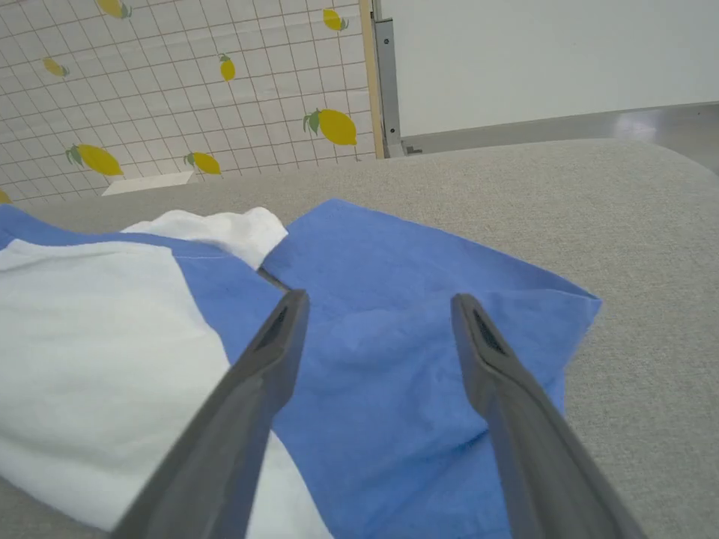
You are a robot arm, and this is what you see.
<question>Please tell me whether the spot at (x=440, y=460) or the spot at (x=37, y=168) is farther from the camera.</question>
<answer>spot at (x=37, y=168)</answer>
<question>In this picture, how far from the camera is the spot at (x=554, y=157)? Measure in centimetres. Roughly is fine.</question>
<answer>36</answer>
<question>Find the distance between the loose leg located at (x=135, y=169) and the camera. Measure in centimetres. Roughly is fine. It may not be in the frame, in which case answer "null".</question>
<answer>null</answer>
<question>Locate the lemon-patterned grid wall with one point. It may not be in the frame, in which case answer "null".</question>
<answer>(x=134, y=90)</answer>
